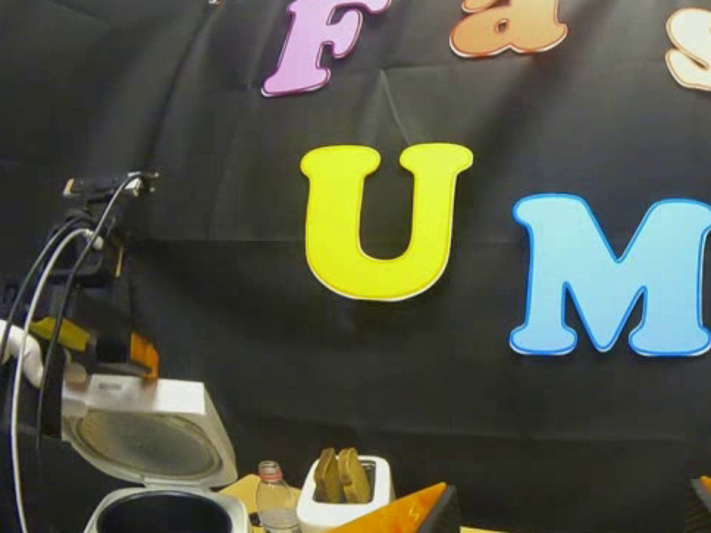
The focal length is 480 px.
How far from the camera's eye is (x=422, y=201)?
808 millimetres

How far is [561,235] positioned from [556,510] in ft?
1.770

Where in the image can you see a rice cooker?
[149, 489]

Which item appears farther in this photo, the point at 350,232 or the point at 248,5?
the point at 248,5

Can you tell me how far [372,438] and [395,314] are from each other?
0.260m

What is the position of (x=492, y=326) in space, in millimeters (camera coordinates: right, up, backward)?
(221, -112, -737)

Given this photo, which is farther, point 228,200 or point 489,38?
point 228,200

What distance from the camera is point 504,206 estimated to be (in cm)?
74.9

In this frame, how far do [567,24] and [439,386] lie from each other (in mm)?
807

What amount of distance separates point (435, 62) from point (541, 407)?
74.6 cm

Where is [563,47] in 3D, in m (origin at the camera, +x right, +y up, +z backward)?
(0.340, 0.478, -0.740)

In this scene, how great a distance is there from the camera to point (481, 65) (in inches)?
31.51

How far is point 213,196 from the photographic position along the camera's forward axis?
1023mm

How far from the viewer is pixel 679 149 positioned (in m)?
0.630

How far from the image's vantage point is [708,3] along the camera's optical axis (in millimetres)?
627

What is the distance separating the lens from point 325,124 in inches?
36.21

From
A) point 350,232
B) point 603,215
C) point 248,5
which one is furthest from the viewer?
point 248,5

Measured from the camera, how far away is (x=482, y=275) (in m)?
0.754
